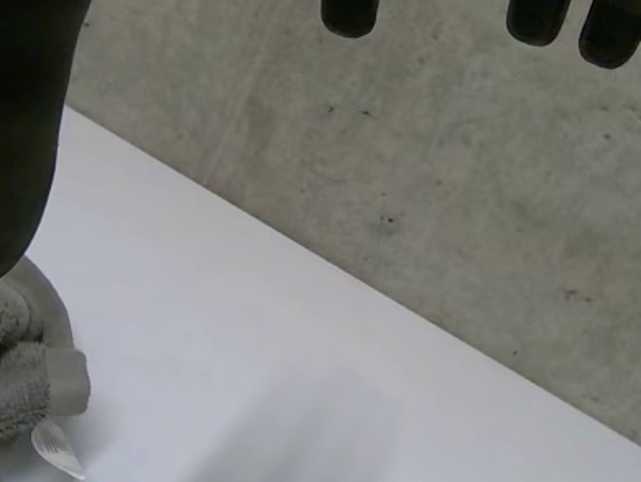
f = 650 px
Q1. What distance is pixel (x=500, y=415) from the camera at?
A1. About 24.7 in.

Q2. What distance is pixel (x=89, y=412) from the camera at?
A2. About 16.9 in.

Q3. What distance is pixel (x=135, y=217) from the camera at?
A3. About 24.7 in.

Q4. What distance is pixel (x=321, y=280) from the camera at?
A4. About 27.1 in.

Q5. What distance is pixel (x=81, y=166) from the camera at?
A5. About 26.2 in.

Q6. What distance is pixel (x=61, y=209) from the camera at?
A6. About 22.9 in.

